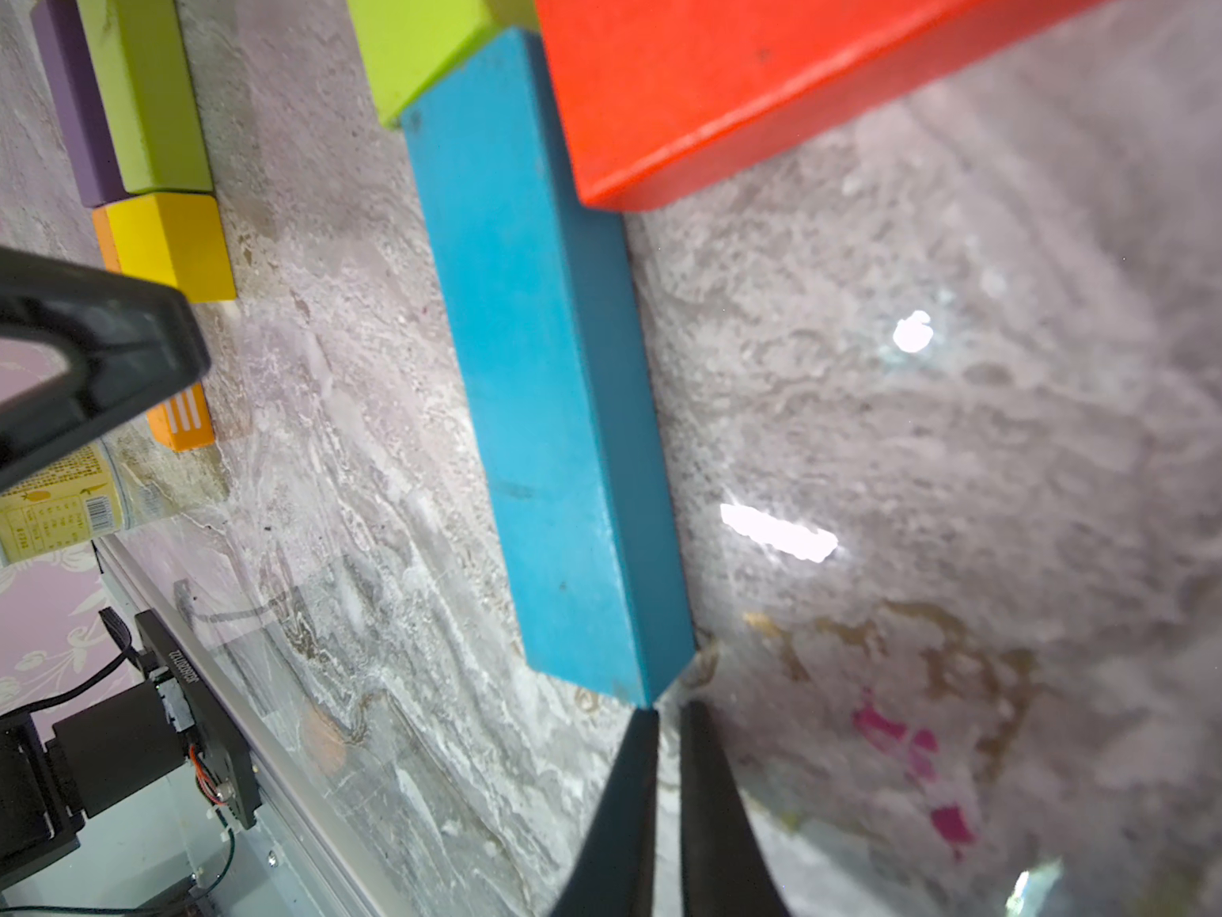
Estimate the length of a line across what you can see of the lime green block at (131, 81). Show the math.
True size ≈ 2.8 cm
Endpoints: (99, 88), (188, 69)
Size in pixels = √((188 - 99)² + (88 - 69)²) = 91 px
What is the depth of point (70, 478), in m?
0.37
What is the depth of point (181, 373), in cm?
9.1
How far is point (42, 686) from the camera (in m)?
0.56
